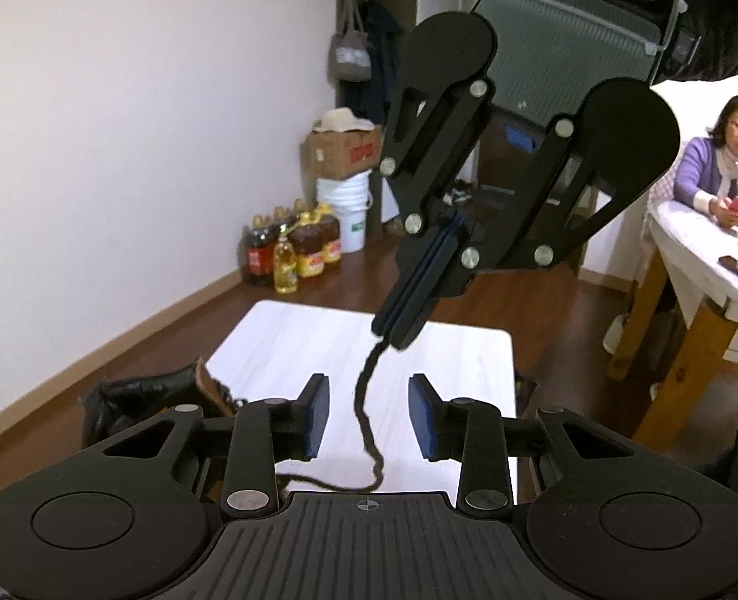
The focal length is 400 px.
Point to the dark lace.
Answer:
[362,414]

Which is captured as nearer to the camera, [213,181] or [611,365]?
[611,365]

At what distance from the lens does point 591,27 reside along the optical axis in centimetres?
10.7

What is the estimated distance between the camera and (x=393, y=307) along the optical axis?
158 mm

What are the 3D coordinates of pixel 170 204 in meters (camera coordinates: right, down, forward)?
(-0.837, -0.394, 1.530)

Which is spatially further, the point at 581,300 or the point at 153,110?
the point at 581,300

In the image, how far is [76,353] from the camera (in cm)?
129.2

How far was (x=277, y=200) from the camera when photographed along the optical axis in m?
2.119

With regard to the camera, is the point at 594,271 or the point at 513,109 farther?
the point at 594,271

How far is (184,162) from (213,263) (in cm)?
52.7

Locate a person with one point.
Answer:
(717, 171)

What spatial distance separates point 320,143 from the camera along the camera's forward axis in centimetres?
205.9

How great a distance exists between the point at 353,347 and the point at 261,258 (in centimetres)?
151.5

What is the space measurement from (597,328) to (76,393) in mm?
2328

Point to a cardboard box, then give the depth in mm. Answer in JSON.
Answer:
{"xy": [341, 150], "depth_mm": 2025}

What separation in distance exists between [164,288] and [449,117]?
1755mm

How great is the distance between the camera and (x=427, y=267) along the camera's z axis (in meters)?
0.151

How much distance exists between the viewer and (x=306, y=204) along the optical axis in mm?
2199

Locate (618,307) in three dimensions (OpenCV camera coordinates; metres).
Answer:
(1.375, 0.053, 1.933)

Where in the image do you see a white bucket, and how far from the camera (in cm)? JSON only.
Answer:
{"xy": [346, 209], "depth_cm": 224.9}

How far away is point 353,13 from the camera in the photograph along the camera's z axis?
199.6cm
